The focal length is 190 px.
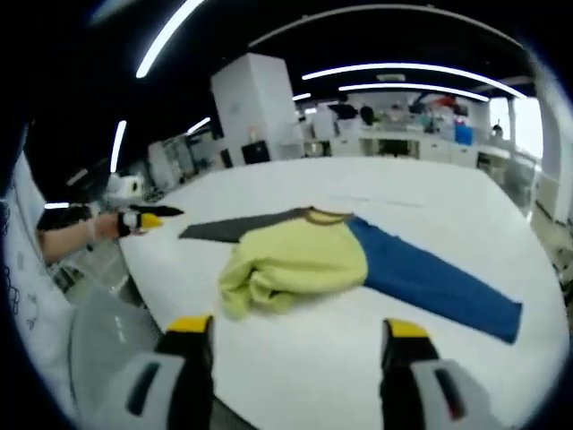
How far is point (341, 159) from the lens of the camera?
104.3 centimetres

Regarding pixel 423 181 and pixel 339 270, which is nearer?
pixel 339 270

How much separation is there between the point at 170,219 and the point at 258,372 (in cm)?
86.8

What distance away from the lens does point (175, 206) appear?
3.300ft

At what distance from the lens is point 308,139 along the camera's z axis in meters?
2.473

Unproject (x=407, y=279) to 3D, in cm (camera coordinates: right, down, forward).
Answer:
(18.5, 7.6, 26.1)

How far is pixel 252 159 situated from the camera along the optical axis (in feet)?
8.759

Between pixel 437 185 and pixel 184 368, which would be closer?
pixel 184 368

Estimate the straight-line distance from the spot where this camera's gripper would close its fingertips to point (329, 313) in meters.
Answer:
0.144

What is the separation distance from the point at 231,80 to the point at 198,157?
3.580 meters

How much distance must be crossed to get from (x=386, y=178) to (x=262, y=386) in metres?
0.741

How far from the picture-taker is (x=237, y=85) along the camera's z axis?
225.3 cm

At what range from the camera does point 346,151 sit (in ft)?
7.221

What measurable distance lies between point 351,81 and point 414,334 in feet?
21.750

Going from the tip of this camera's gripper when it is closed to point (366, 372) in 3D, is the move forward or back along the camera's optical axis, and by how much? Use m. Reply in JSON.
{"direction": "forward", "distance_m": 0.037}

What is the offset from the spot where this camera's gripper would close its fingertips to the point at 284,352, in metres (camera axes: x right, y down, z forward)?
(-0.025, 0.103, 0.085)

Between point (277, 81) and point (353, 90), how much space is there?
3.528 meters

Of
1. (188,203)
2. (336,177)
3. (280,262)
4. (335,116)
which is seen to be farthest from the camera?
(335,116)

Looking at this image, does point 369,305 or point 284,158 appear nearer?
point 369,305

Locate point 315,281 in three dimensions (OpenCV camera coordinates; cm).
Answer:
(3.2, 7.4, 27.7)

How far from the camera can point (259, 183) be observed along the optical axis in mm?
921

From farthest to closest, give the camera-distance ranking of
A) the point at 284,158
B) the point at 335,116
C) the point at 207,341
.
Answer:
the point at 284,158, the point at 335,116, the point at 207,341

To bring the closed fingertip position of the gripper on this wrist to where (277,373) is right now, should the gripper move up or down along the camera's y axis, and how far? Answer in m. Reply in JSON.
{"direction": "down", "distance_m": 0.120}

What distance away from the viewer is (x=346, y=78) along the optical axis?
4164 millimetres

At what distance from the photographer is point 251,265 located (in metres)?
0.291

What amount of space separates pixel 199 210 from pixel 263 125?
2310 mm

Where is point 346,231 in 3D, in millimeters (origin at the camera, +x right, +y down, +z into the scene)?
(115, -3, 404)
